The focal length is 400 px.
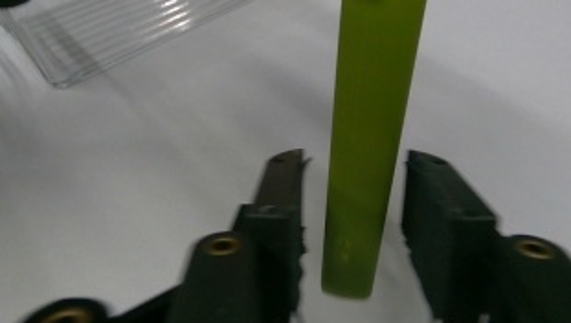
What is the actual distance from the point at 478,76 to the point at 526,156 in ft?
0.204

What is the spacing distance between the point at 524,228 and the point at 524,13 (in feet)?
0.579

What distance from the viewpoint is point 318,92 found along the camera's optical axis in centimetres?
22.7

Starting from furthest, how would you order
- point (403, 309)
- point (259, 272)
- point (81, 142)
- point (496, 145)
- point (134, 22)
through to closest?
1. point (134, 22)
2. point (81, 142)
3. point (496, 145)
4. point (403, 309)
5. point (259, 272)

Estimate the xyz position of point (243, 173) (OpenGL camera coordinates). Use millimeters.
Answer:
(-20, -6, -195)

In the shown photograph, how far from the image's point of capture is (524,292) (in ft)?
0.181

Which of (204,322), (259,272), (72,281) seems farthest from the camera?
(72,281)

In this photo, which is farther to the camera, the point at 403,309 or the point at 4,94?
the point at 4,94

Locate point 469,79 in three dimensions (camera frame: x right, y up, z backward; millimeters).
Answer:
(107, 47, -223)

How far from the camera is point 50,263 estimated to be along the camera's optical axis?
0.572 ft

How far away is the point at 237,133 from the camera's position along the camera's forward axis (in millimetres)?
212

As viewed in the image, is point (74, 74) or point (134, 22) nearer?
point (74, 74)

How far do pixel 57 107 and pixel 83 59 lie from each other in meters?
0.043

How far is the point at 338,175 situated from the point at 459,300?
34mm

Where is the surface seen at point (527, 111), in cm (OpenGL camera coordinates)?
(13.0, 2.7, -20.4)

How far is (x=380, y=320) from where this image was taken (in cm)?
14.6

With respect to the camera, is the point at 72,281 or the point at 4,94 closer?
the point at 72,281

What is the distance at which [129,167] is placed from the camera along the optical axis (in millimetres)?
203

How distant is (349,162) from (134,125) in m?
0.169

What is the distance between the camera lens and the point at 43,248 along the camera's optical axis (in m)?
0.179

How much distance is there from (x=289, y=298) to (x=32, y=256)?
0.148 meters

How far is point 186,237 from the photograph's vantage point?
0.576ft

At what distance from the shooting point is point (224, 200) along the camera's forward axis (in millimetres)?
186
